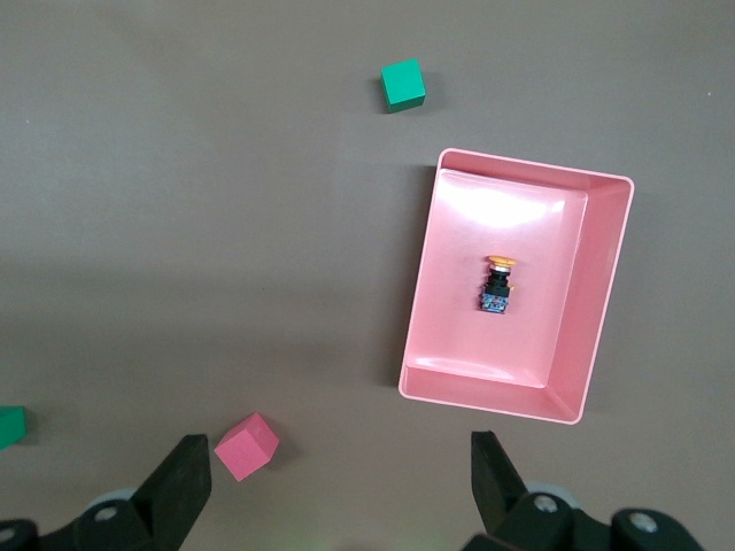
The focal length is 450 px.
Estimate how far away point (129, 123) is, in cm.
65.4
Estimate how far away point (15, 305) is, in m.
0.70
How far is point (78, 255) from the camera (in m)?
0.68
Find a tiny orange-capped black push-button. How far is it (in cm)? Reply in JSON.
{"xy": [497, 285], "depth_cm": 63.2}
